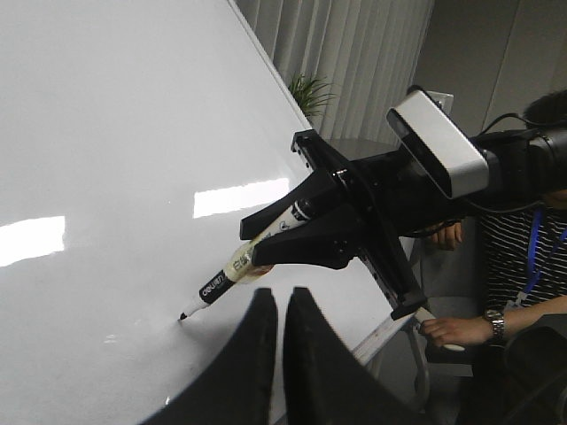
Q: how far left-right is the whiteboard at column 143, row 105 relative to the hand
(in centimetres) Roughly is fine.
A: Left 14 centimetres.
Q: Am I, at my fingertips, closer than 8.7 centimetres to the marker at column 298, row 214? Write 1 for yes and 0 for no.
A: 0
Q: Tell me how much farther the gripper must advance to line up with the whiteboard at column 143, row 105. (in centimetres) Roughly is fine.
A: 35 centimetres.
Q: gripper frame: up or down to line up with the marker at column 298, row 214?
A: Down.
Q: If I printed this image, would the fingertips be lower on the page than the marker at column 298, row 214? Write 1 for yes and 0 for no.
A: 1.
